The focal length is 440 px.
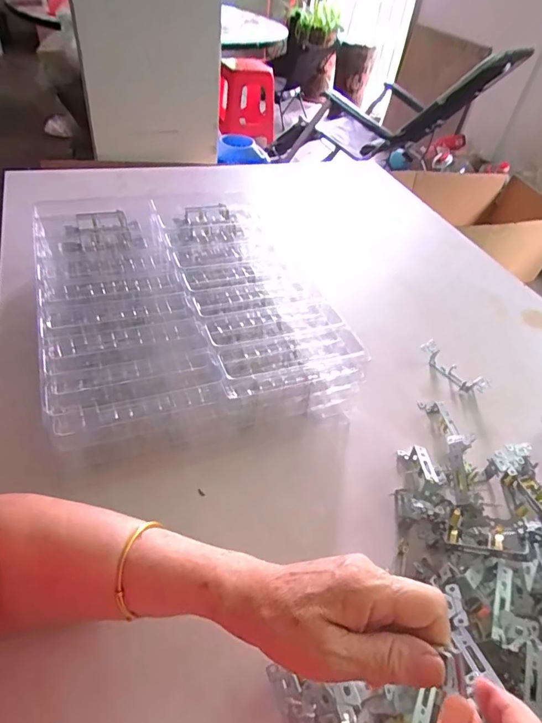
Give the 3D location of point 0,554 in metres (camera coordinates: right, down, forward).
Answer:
(-0.200, 0.142, 0.326)

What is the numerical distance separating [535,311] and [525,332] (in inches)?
3.14

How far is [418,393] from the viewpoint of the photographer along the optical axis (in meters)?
0.623

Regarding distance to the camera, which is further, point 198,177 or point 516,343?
point 198,177

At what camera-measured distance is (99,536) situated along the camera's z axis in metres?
0.323

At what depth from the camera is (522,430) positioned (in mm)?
586

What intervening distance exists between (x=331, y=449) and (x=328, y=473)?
0.107ft

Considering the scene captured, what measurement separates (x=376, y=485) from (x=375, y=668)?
0.890 ft

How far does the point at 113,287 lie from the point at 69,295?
0.054m

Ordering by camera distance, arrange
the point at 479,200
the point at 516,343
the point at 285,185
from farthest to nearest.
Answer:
the point at 479,200 → the point at 285,185 → the point at 516,343

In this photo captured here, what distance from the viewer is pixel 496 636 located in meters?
0.361

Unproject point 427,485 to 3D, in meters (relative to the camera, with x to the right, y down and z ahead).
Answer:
(0.160, 0.126, 0.452)

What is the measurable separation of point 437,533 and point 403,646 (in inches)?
8.69

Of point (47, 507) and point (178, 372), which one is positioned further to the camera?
point (178, 372)

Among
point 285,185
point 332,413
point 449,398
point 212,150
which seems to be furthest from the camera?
point 212,150

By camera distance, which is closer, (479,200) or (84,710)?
(84,710)

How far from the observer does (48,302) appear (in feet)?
1.729

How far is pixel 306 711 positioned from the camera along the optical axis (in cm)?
32.8

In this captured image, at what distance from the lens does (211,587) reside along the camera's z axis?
0.292 metres

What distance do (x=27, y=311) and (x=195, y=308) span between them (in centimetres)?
27.1

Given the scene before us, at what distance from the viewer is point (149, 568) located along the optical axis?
1.011 ft

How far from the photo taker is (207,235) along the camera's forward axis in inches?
27.62

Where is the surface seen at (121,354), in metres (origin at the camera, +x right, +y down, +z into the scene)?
(-0.169, -0.008, 0.501)
